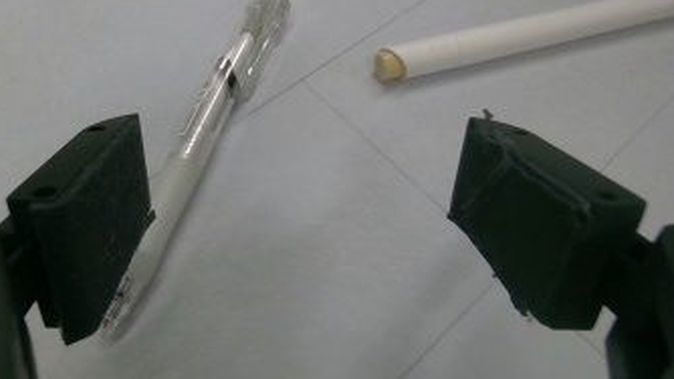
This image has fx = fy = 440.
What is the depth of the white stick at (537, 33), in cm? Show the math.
Actual size ≈ 1.2 cm
Endpoints: (534, 16), (541, 47)
Size in the image = √((541 − 534)² + (47 − 16)²) = 32 px
Distance from the camera = focal length × actual size ÷ size in the image = 440 × 1.2 ÷ 32 = 16.5 cm
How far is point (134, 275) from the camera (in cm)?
12.3
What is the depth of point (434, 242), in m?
0.132
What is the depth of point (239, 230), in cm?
13.4
